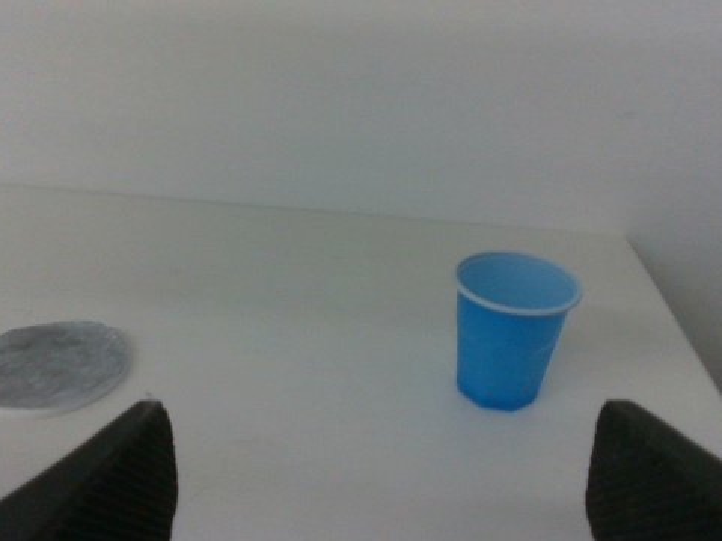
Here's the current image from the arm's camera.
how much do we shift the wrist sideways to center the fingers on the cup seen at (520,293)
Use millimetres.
right: 96mm

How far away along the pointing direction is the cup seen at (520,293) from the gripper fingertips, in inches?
about 10.9in

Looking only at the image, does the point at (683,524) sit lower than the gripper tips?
yes

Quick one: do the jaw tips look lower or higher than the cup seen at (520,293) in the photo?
lower

